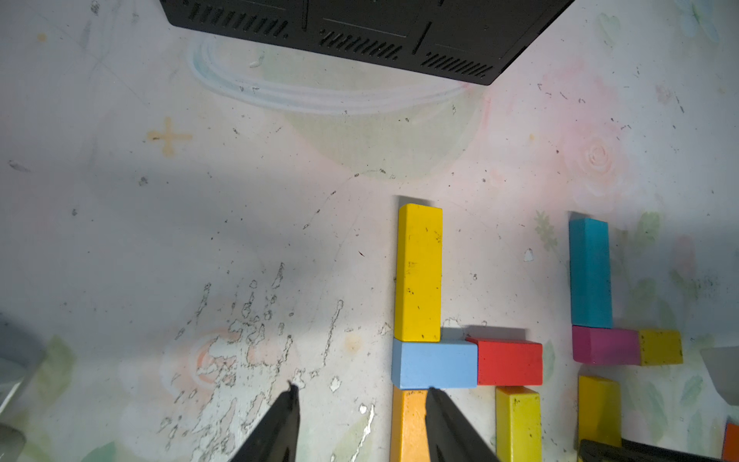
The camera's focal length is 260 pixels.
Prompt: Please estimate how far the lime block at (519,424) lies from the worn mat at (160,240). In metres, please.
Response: ~0.270 m.

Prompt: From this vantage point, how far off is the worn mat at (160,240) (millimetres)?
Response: ~155 mm.

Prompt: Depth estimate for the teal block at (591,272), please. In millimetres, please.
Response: ~226 mm.

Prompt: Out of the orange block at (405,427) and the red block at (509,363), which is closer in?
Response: The orange block.

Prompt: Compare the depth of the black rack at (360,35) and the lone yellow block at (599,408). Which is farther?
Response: The lone yellow block.

